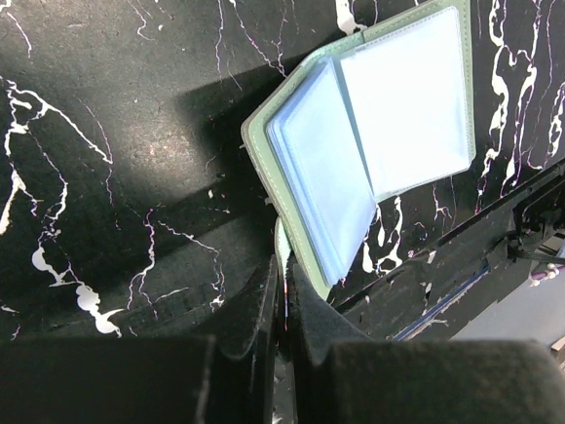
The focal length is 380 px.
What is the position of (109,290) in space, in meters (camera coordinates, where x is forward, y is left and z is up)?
(0.169, 0.077, -0.035)

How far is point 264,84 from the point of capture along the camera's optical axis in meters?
0.180

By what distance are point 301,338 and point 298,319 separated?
1.3 centimetres

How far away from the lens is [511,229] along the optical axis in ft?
1.243

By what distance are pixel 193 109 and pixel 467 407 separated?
15.7 centimetres

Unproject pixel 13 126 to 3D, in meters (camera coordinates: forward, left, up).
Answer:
(0.133, 0.093, 0.030)

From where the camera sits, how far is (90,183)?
0.152 meters

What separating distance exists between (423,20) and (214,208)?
5.25 inches

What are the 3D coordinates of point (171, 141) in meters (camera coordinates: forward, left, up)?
(0.164, 0.047, 0.030)

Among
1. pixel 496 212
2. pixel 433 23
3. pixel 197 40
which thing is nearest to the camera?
pixel 197 40

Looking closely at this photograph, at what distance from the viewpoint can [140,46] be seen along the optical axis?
14.7 centimetres

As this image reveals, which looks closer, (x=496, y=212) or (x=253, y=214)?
(x=253, y=214)

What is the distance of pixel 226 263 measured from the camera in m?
0.199

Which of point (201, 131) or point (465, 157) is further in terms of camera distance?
point (465, 157)

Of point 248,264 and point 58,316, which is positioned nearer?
point 58,316

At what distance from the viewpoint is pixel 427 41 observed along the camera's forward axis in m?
0.185

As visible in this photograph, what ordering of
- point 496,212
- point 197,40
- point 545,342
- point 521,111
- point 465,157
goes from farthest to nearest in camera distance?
point 545,342 > point 496,212 > point 521,111 > point 465,157 > point 197,40

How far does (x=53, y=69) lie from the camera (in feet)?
0.439

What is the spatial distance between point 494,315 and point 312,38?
383 mm

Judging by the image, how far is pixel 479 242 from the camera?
1.148 ft

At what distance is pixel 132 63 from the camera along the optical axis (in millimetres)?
147

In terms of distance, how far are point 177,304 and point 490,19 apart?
0.270 meters

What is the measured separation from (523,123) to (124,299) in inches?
13.36
